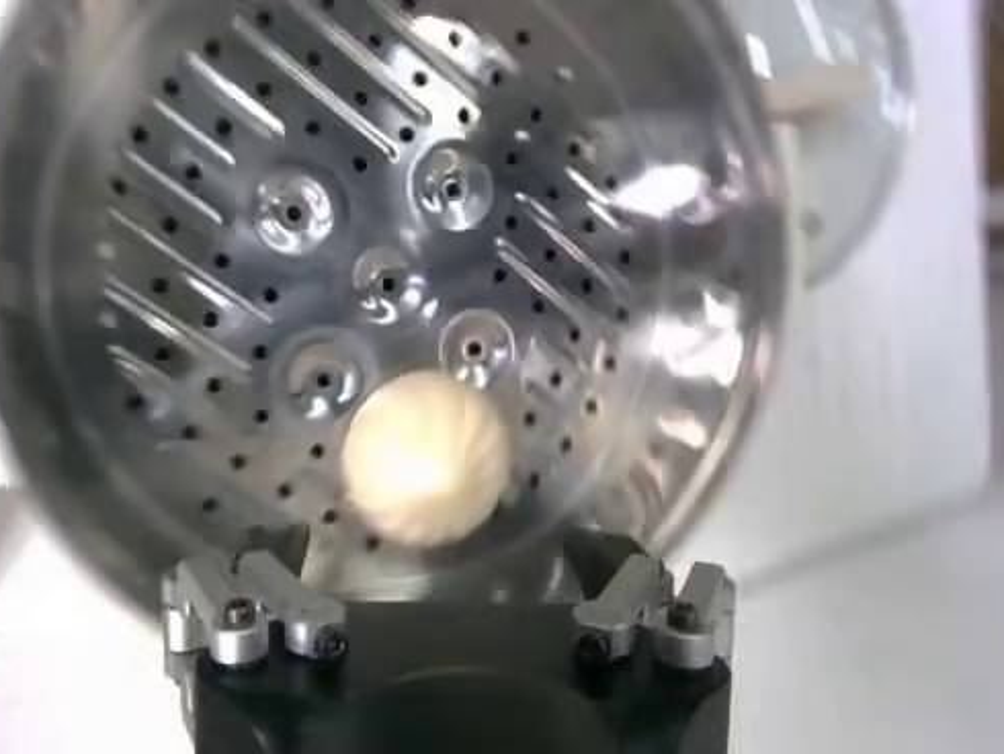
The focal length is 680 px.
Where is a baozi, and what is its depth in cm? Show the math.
Location: (427, 459)
Edges: (363, 522), (487, 398)
Size in pixels = sqrt((487 - 363)^2 + (522 - 398)^2) = 175 px
Physical size: about 7.7 cm
Distance = focal length * physical size / size in pixels = 680 * 7.7 / 175 = 29.9 cm
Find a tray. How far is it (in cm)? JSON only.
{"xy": [361, 207], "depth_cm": 29.9}
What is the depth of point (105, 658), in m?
0.446
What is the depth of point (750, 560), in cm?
56.1
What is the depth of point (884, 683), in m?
0.424
